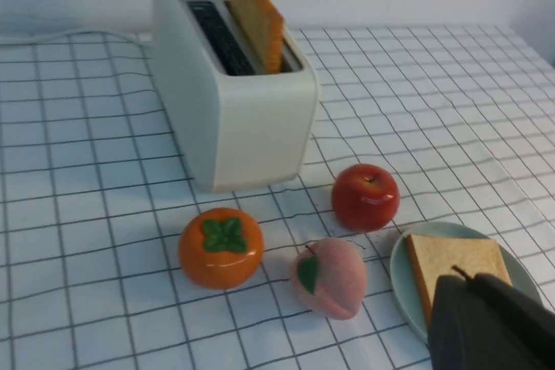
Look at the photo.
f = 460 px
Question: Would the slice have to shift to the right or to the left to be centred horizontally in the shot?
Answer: left

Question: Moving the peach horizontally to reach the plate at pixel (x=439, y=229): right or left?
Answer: right

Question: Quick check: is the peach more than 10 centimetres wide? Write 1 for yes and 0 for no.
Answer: 0

